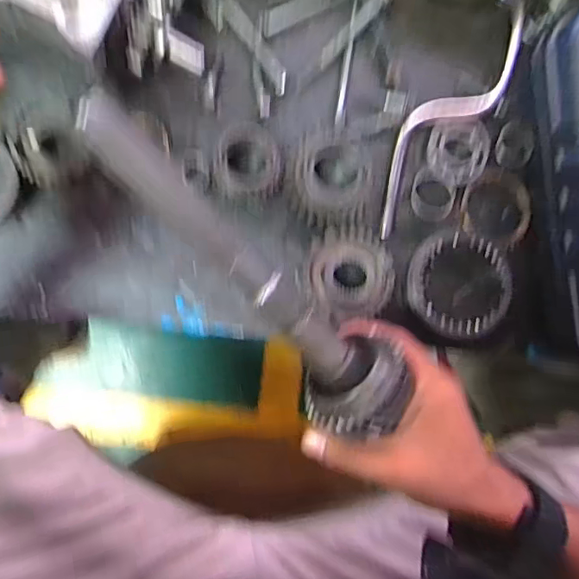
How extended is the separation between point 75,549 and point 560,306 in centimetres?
43.8

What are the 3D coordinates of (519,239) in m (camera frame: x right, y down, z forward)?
(0.193, -0.042, 0.424)

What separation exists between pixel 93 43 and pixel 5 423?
0.286m

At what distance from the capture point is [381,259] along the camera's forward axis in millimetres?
385

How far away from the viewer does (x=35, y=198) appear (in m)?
0.367

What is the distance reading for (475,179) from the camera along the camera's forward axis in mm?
412

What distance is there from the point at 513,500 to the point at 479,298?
0.159 meters

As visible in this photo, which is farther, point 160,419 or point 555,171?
point 160,419

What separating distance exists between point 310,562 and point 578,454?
27.3 cm

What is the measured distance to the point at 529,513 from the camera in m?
0.311

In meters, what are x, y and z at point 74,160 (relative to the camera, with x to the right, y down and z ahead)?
(-0.156, -0.094, 0.365)

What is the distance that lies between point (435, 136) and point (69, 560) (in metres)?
0.458

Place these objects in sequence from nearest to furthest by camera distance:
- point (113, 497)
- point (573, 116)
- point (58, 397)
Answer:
point (573, 116)
point (113, 497)
point (58, 397)

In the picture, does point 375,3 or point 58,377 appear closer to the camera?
point 375,3

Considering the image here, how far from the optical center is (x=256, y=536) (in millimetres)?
537

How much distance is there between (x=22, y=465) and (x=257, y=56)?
366 mm

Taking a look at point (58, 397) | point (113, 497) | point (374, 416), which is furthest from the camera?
point (58, 397)

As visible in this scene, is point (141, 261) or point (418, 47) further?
point (418, 47)

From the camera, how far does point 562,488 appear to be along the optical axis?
0.407m

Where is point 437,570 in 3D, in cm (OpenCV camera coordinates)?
(9.6, 18.3, 33.2)

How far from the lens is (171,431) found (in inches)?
40.16

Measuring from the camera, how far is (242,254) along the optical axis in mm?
393

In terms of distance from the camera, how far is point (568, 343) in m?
0.383
